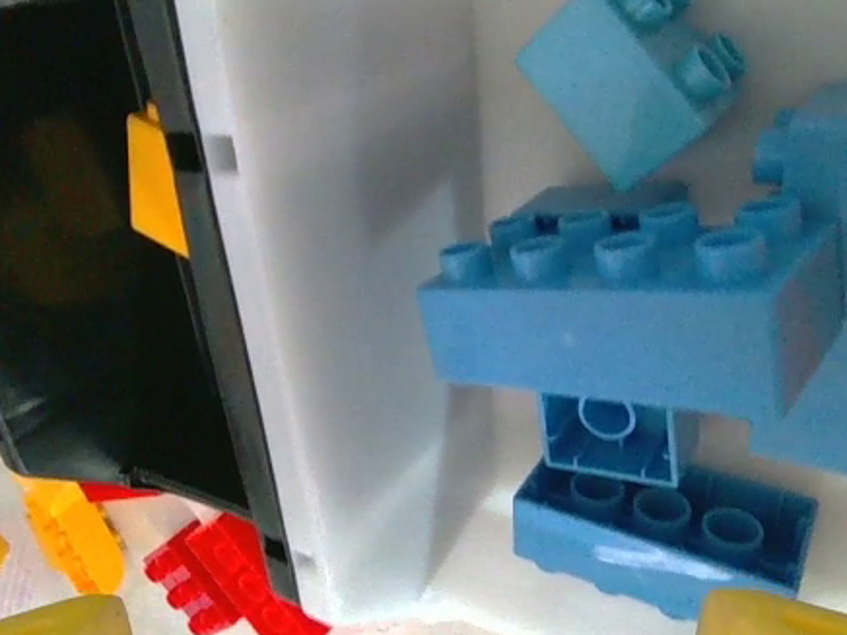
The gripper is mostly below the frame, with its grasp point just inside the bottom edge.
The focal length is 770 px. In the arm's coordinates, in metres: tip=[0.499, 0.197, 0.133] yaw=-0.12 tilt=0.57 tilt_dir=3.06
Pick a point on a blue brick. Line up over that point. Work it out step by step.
Blue brick: pixel (638, 84)
Going straight down, the gripper lands at: (671, 301)
Gap right in the picture ~ -0.003 m
Gap up in the picture ~ 0.053 m
Picture right, in the arm's axes = (cos(yaw), sin(yaw)) = (cos(-0.12), sin(-0.12)) = (0.993, -0.120)
Picture up, in the arm's axes = (-sin(yaw), cos(yaw)) = (0.120, 0.993)
Move = gap right * picture right + gap up * picture up = -0.003 * (0.993, -0.120) + 0.053 * (0.120, 0.993) = (0.003, 0.053) m
Goal = tip + move = (0.499, 0.197) + (0.003, 0.053) = (0.502, 0.250) m
Length of the move = sqrt(0.003**2 + 0.053**2) = 0.053 m
Lined up to begin with (within 0.02 m)? 0.053 >= 0.02, so no
